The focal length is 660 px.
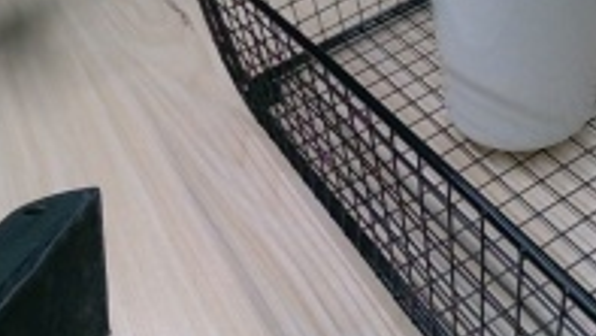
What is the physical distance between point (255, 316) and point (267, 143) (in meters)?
0.102

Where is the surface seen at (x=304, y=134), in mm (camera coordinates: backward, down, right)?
(-330, -16, 3)

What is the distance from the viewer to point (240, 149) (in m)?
0.342

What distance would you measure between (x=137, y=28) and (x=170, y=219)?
0.187 meters

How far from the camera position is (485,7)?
234mm

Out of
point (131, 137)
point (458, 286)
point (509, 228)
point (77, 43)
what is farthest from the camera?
point (77, 43)

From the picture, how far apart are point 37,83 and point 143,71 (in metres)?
0.076

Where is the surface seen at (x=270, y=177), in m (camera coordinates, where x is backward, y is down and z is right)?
(-0.324, 0.005, -0.014)

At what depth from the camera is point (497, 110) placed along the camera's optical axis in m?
0.270

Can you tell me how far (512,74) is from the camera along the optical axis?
0.829ft

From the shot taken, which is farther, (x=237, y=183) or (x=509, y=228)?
(x=237, y=183)

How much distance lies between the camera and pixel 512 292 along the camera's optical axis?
9.87 inches

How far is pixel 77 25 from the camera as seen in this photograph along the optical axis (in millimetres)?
474

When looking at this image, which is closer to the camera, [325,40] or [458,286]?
[458,286]

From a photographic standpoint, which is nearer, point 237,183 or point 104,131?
point 237,183

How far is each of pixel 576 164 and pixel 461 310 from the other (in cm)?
8.8

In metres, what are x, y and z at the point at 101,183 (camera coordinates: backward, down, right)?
(-0.349, 0.008, -0.105)

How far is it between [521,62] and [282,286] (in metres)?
0.130

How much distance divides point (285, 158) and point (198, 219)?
5.3cm

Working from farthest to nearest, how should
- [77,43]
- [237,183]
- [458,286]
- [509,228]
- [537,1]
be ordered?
[77,43] > [237,183] > [458,286] > [537,1] > [509,228]

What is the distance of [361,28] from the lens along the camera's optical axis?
1.269 ft

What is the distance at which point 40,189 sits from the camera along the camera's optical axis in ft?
1.170

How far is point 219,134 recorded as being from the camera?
35.5 cm
